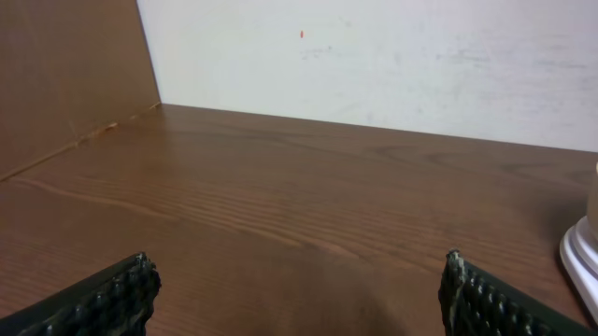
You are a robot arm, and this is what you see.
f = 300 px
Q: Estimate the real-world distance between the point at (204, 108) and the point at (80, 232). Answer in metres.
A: 0.412 meters
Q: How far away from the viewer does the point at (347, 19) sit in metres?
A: 0.529 meters
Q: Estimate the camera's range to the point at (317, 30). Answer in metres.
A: 0.552 meters
